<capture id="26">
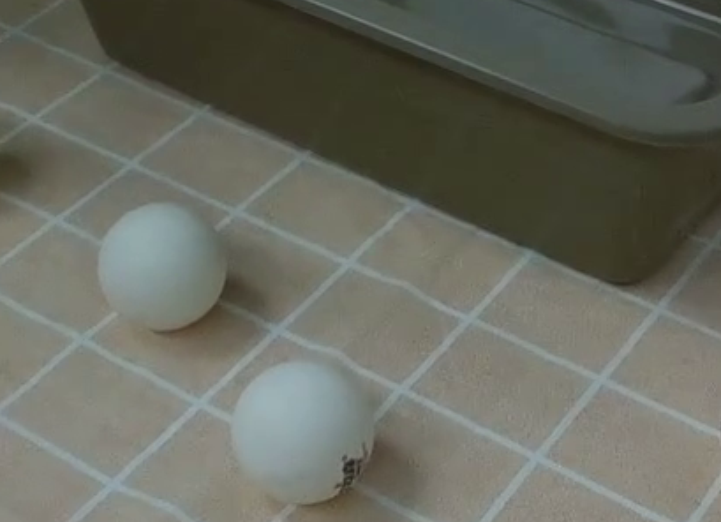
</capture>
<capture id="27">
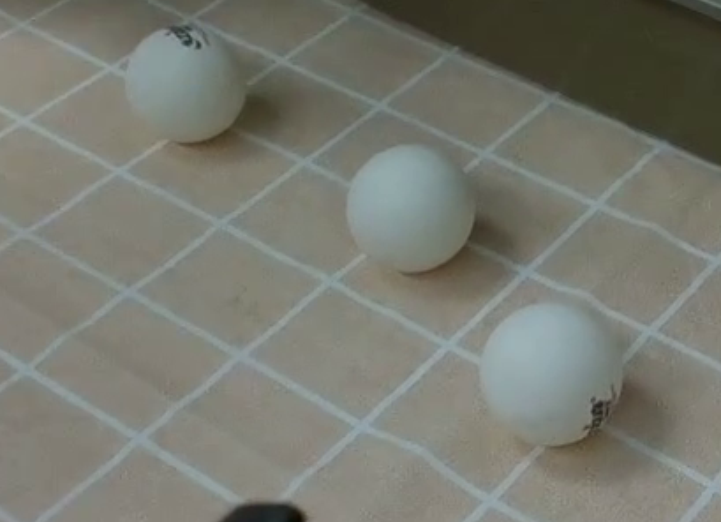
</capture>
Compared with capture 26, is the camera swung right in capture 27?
no

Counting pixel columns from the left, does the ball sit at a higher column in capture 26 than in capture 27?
no

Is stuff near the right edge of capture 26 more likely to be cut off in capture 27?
yes

